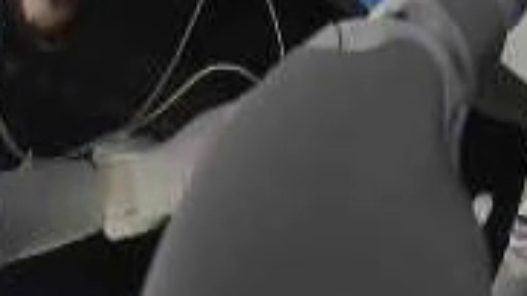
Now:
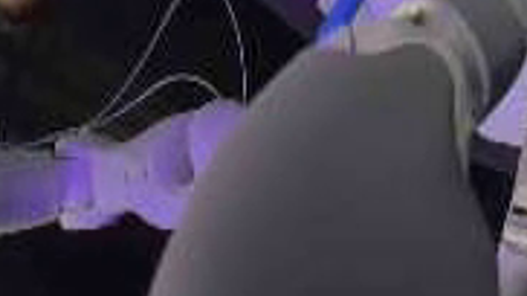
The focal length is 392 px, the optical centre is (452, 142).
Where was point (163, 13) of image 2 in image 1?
[198, 2]
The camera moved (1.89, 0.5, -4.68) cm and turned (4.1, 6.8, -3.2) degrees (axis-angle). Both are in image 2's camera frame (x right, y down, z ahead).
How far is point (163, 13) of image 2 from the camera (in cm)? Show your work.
In image 1: (198, 2)
Lens distortion: too large to triangulate
Estimated depth ≈ 90.2 cm
